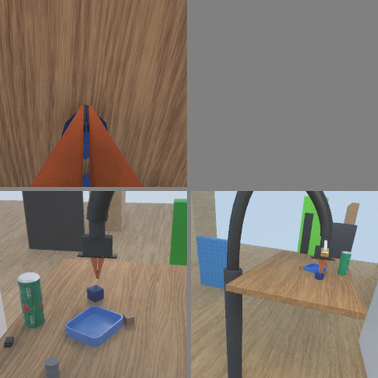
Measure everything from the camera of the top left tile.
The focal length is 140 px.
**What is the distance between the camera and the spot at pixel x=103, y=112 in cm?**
16.5 cm.

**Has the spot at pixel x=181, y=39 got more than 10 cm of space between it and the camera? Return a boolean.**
True

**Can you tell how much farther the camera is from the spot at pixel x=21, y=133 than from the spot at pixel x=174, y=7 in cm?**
4.5 cm.

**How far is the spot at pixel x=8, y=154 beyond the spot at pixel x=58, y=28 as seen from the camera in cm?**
5.5 cm.

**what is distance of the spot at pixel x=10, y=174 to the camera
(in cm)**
20.0 cm.

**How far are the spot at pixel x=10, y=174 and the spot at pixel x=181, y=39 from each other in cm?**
26.7 cm.

